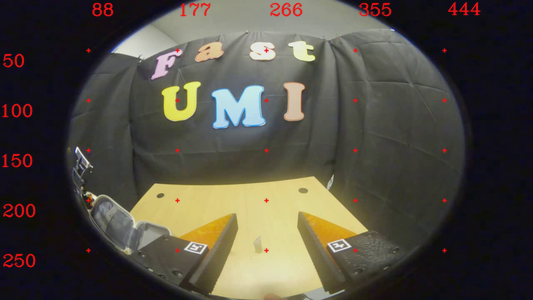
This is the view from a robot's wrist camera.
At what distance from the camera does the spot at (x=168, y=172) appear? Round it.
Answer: 33 in.
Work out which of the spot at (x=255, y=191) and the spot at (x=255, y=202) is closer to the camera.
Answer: The spot at (x=255, y=202).
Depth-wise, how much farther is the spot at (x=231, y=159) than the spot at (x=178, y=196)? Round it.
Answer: 12 in.
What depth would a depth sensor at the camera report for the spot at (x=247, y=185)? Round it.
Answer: 29 in.
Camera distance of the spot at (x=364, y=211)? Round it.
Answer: 22 in.
